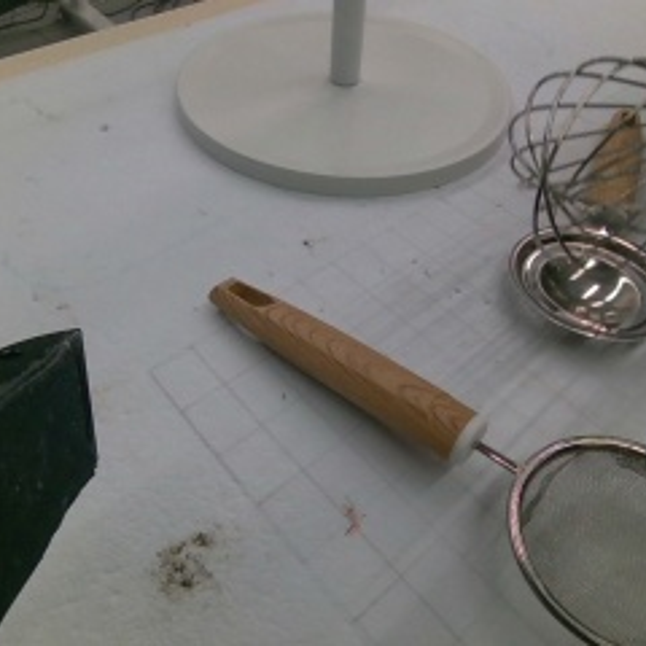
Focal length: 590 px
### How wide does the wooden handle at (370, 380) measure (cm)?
My estimate is 1.9 centimetres.

